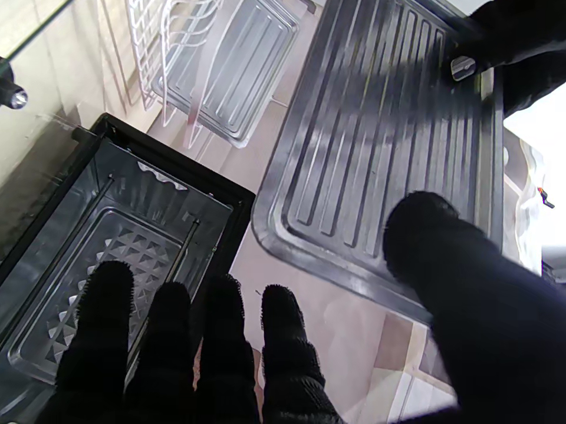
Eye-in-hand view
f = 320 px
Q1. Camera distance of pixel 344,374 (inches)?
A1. 25.9

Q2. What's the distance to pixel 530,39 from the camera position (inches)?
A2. 8.5

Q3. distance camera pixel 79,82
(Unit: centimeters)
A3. 25.5

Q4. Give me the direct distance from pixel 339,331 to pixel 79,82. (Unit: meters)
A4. 0.613

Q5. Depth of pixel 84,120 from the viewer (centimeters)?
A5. 29.6

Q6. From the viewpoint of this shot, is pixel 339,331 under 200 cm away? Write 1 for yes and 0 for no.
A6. 1

